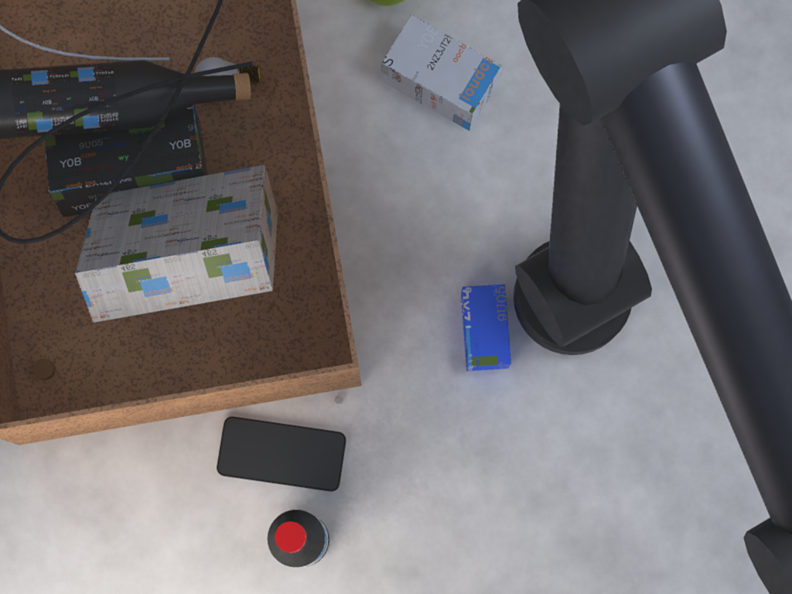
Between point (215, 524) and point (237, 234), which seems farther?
point (215, 524)

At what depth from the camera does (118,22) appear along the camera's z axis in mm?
1812

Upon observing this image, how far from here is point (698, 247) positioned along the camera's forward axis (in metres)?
1.101

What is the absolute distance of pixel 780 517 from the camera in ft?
3.893

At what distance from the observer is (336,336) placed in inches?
68.75

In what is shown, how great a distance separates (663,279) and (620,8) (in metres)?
0.763

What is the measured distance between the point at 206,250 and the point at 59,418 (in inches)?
9.10

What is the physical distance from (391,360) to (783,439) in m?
0.671

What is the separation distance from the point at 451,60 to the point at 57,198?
1.570 feet

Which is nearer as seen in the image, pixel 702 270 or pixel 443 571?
pixel 702 270

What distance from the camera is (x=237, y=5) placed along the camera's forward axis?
1.816 m

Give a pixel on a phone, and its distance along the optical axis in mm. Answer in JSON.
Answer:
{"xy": [281, 454], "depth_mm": 1717}

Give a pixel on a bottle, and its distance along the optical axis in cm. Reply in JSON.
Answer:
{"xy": [298, 538], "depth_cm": 148.1}

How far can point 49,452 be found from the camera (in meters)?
1.724

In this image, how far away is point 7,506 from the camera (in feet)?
5.622

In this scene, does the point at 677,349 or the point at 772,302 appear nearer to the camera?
the point at 772,302

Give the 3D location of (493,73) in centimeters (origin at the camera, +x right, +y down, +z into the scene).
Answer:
(11.2, -25.9, 173.5)

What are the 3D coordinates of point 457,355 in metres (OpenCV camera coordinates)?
(0.072, 0.068, 1.746)

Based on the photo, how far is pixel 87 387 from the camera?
173.5cm
